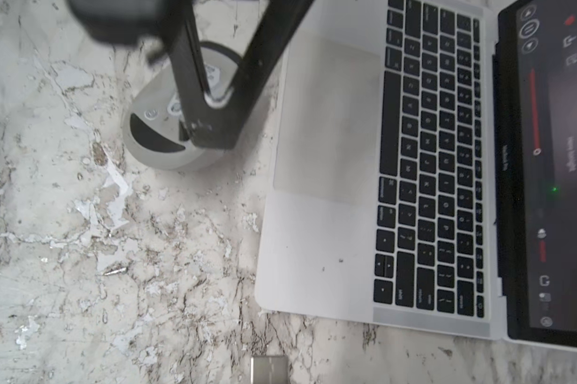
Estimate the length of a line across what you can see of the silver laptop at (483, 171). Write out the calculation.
Physical span ≈ 30.1 cm
Endpoints: (483, 8), (483, 338)
Span in pixels = 338 − 8 = 330 px
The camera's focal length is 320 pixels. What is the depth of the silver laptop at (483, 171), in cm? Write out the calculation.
Depth = focal length × physical span ÷ span in pixels = 320 × 30.1 ÷ 330 = 29.2 cm
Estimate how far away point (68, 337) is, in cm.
20.6
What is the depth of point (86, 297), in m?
0.212
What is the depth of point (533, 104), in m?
0.276
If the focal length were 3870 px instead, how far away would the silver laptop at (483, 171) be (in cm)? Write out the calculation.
Depth = focal length × physical span ÷ span in pixels = 3870 × 30.1 ÷ 330 = 353.0 cm
